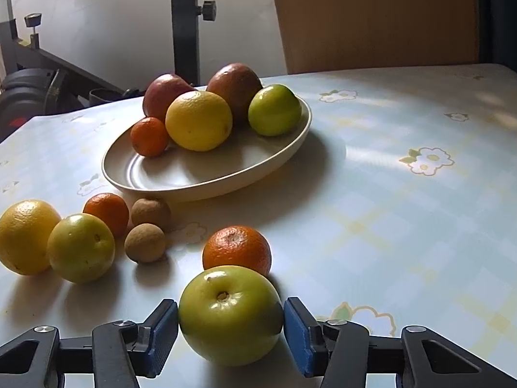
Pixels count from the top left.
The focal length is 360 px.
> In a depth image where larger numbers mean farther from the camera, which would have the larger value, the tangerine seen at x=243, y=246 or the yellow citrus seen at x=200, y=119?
the yellow citrus
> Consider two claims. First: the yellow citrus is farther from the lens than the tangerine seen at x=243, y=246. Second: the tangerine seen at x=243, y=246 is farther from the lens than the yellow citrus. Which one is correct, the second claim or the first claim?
the first claim
